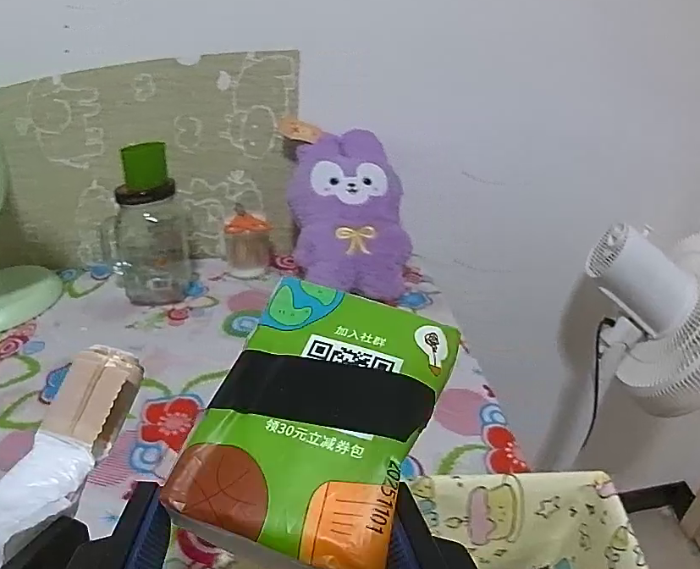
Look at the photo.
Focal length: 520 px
Need depth of the surface at (354, 218) from the camera. Answer in a sentence. Answer: Its depth is about 59 cm.
If I'm looking through this camera, how far away is the surface at (217, 472)? Answer in a sentence. Answer: It's about 10 cm away.
Checking: how far is the surface at (133, 229) from my camera right now? Tell me briefly. Answer: 54 cm.
Distance from camera to the surface at (397, 330) minus distance to the surface at (387, 539): what is it? Answer in a sentence. Answer: My estimate is 3 cm.
Depth of the surface at (360, 437) from the viewer? Answer in a sentence. Answer: The surface at (360, 437) sits about 10 cm away.
what depth is the surface at (624, 532) at
Tell me briefly. Answer: 20 cm.
The surface at (133, 229) is how far from the surface at (360, 437)? Tell me briefly. Answer: Around 51 cm, point to point.
